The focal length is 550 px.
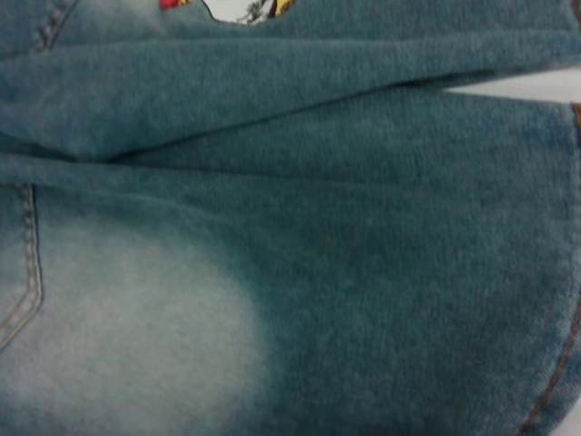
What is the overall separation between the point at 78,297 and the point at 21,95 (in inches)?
4.33

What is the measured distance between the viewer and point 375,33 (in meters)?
0.234

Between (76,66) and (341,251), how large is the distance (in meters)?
0.160

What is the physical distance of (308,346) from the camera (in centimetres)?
21.6

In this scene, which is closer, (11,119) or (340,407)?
(340,407)

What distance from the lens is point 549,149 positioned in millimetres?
200

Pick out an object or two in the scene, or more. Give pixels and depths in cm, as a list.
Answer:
- shorts (318, 273): 22.2 cm

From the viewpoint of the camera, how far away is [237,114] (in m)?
0.239

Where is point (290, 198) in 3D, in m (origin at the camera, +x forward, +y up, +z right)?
(0.229, 0.008, 0.000)

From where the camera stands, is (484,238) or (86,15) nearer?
(484,238)

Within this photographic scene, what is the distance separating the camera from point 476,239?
0.202 metres

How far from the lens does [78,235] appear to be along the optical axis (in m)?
0.268

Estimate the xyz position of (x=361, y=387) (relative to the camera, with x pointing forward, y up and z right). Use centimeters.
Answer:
(20.7, -6.3, 2.6)

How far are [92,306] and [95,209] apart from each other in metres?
0.047

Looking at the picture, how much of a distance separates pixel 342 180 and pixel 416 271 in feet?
0.155

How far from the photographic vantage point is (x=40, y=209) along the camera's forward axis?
11.01 inches

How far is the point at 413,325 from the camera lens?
20.4cm
